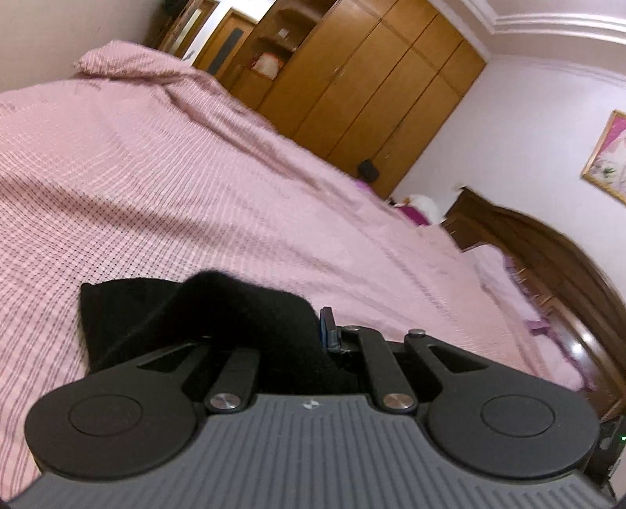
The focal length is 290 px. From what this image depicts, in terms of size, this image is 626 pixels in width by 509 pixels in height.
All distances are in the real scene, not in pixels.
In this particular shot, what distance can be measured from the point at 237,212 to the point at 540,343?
139.9cm

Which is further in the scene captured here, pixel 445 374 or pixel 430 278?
pixel 430 278

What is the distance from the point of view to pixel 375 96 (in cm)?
267.8

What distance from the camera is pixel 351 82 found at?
8.415ft

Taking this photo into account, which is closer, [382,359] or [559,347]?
[382,359]

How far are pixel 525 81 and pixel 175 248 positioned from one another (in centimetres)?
331.2

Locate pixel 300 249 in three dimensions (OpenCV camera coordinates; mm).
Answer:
(-29, -4, 497)

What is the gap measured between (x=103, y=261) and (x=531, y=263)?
1949 mm

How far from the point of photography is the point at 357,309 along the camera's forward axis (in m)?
0.464

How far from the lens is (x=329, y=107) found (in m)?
2.655

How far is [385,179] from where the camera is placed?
124.88 inches

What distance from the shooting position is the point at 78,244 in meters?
0.213

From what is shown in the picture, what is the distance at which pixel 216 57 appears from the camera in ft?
8.320

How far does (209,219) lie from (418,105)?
10.290ft

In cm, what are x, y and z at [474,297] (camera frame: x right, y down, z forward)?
(69.0, 20.0, 114.8)

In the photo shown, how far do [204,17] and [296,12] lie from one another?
0.986 meters

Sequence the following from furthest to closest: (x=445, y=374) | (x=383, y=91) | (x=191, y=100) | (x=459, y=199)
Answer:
(x=383, y=91), (x=459, y=199), (x=191, y=100), (x=445, y=374)

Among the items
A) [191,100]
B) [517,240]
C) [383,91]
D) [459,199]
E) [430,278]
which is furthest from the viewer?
[383,91]

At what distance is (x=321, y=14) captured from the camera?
2.251m

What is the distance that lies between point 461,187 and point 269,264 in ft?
8.200

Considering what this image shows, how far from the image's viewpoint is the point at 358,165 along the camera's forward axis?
9.872ft

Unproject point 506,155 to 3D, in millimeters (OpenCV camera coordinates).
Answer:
(1636, -837, 2069)

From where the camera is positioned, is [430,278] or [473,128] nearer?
[430,278]
